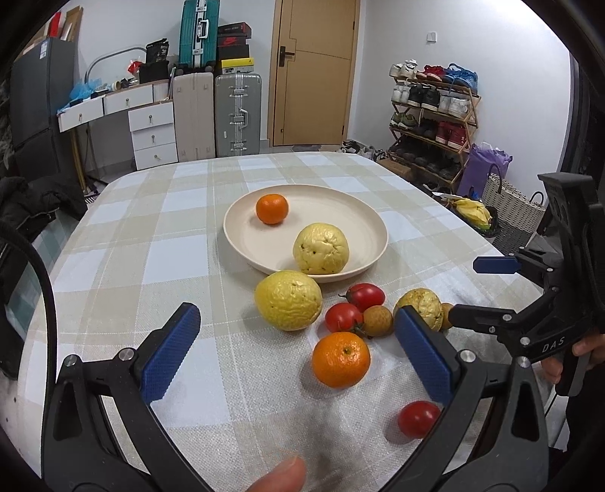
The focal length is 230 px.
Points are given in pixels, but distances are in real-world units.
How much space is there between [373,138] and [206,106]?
2177 mm

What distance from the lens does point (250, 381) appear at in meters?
0.159

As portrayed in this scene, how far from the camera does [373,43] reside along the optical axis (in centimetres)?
216.6

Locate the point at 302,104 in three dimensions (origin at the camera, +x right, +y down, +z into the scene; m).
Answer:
(0.077, -1.712, 2.659)

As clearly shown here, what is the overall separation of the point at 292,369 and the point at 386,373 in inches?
3.24

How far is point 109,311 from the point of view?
184 millimetres

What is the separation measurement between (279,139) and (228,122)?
1208mm

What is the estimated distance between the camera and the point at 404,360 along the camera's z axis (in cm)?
17.5

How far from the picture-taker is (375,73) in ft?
7.779

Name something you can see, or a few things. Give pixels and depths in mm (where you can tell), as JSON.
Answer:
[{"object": "small orange", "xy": [272, 208], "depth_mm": 319}, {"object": "small brown fruit", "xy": [377, 321], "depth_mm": 188}, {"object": "cream plate", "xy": [242, 242]}, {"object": "checked tablecloth", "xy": [151, 235], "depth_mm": 295}, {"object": "large wrinkled yellow fruit", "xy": [288, 300], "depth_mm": 187}]

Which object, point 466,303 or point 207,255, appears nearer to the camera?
point 466,303

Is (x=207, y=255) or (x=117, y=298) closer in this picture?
(x=117, y=298)

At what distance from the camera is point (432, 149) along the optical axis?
1757 mm

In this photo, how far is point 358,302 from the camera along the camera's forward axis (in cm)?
21.3

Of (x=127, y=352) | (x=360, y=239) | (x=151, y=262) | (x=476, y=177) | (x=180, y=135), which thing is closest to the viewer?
(x=127, y=352)

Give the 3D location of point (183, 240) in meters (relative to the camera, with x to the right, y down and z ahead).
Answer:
(-0.158, 0.005, 0.298)

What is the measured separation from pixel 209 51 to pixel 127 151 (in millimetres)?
1380

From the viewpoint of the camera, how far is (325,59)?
2.358 meters
